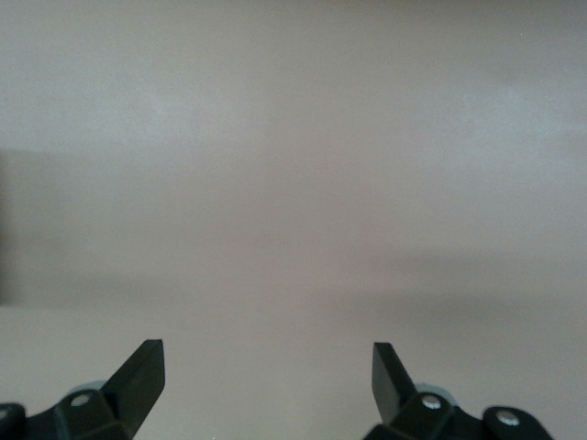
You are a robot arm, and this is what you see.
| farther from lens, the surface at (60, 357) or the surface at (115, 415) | the surface at (60, 357) |
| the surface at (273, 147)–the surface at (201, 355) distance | 362 mm |
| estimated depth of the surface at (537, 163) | 539 mm |
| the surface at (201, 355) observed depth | 590 mm |
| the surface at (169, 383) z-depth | 598 mm |
